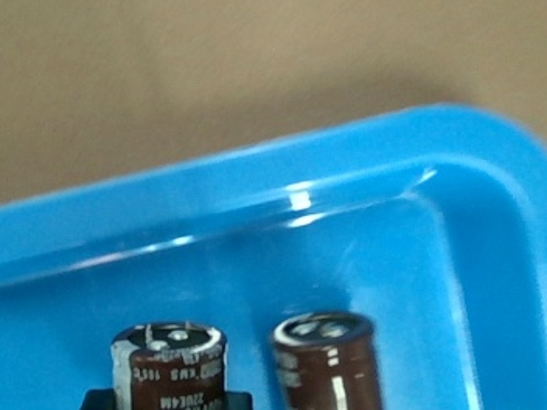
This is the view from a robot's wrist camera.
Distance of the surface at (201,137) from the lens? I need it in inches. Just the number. 7.1
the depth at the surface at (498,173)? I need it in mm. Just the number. 157
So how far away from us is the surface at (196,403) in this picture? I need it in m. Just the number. 0.144
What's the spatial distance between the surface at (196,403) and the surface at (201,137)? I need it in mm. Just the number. 77
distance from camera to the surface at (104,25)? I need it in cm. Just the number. 17.3
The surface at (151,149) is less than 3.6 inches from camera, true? No.
